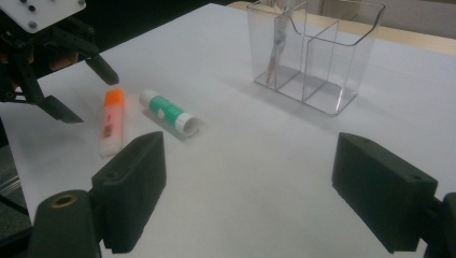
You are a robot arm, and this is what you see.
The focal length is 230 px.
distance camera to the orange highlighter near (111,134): 27 cm
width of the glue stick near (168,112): 2 cm
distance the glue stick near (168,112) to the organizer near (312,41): 17 cm
